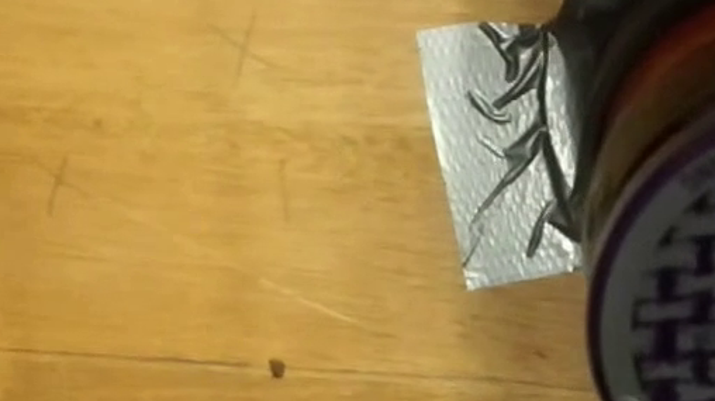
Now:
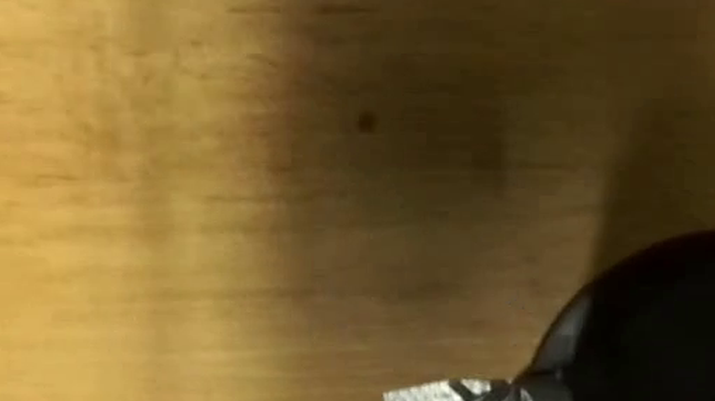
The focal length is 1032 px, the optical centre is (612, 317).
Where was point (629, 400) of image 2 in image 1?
[629, 11]
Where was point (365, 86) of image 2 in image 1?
out of view
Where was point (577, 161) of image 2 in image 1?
out of view
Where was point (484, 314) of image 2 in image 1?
out of view
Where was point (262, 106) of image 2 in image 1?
out of view
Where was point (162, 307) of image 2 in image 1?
out of view
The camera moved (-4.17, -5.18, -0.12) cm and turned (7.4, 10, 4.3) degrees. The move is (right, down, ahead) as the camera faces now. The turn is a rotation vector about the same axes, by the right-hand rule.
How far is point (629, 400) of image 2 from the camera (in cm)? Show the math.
Same point in image 1: (629, 11)
Lens distortion: small
Without the rotation = (629, 11) rotated by (-7.4, -10, -4.3) degrees = (432, 155)
Parallax in y = 155 - 400 = -245 px
Pixels from centre = 155 - 317 = -162 px
Depth = (focal length * move down - pixels from centre * move ahead) / parallax = (1032 * (-5.18) - (-162) * (-0.12)) / (-245) = (-5345.76 - 19.44) / (-245) = -5365.2 / (-245) = 21.9 cm
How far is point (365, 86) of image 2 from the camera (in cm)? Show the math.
Same point in image 1: out of view, so can't triangulate
Depth by eye ~ 23.1 cm
